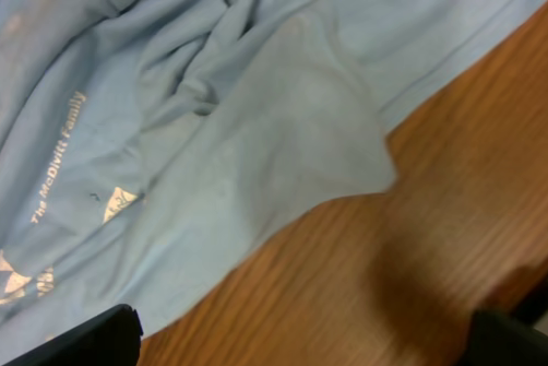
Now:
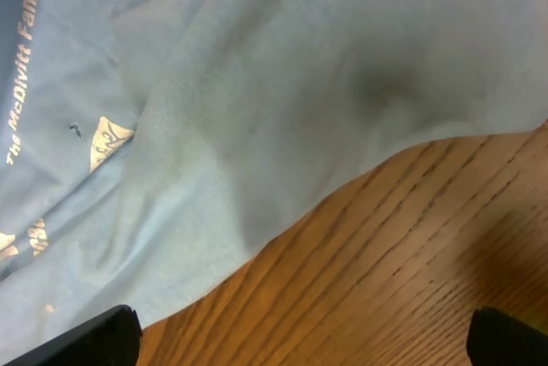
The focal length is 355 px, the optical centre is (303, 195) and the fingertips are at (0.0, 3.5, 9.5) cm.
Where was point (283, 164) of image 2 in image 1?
[241, 215]
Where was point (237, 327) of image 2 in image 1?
[205, 346]
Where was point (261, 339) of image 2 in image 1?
[224, 354]
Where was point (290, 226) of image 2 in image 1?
[246, 259]
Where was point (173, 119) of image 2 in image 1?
[173, 190]
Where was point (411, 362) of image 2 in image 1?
[337, 361]
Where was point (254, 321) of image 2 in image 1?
[219, 339]
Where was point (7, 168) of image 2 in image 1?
[31, 226]
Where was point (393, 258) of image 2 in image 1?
[317, 279]
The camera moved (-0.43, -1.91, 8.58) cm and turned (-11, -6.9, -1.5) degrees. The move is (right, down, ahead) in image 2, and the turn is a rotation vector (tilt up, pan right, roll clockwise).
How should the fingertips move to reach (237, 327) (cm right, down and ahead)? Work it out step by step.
In image 1: (205, 346)
Lens distortion: small
Corrected for the turn = (205, 346) rotated by (11, 6.9, 1.5) degrees = (251, 266)
Disparity in y = 266 - 327 = -61 px
Pixels from centre = 266 - 195 = 71 px
Depth = (focal length * move down - pixels from centre * move ahead) / disparity = (355 * (-1.91) - 71 * 8.58) / (-61) = (-678.05 - 609.18) / (-61) = -1287.23 / (-61) = 21.1 cm
Right of the camera = (x - centre x) * depth / focal length = (237 - 303) * 21.1 / 355 = -3.9 cm
Down from the camera = (y - centre y) * depth / focal length = (327 - 195) * 21.1 / 355 = 7.8 cm
From the fingertips = (right, down, depth) - fingertips = (-3.9, 7.8, 21.1) - (0.0, 3.5, 9.5) = (-3.9, 4.3, 11.6) cm
Between the fingers? no
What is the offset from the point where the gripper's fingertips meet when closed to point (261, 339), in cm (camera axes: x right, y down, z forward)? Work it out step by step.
In image 1: (224, 354)
Lens distortion: small
Corrected for the turn = (224, 354) rotated by (11, 6.9, 1.5) degrees = (269, 274)
Disparity in y = 274 - 339 = -65 px
Pixels from centre = 274 - 195 = 79 px
Depth = (focal length * move down - pixels from centre * move ahead) / disparity = (355 * (-1.91) - 79 * 8.58) / (-65) = (-678.05 - 677.82) / (-65) = -1355.87 / (-65) = 20.9 cm
Right of the camera = (x - centre x) * depth / focal length = (261 - 303) * 20.9 / 355 = -2.5 cm
Down from the camera = (y - centre y) * depth / focal length = (339 - 195) * 20.9 / 355 = 8.5 cm
From the fingertips = (right, down, depth) - fingertips = (-2.5, 8.5, 20.9) - (0.0, 3.5, 9.5) = (-2.5, 5.0, 11.4) cm
Between the fingers? no
